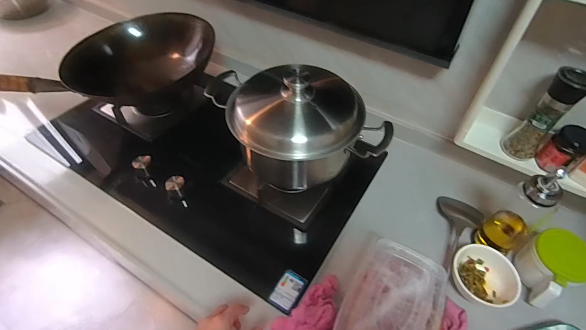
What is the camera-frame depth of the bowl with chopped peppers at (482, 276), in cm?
57.8
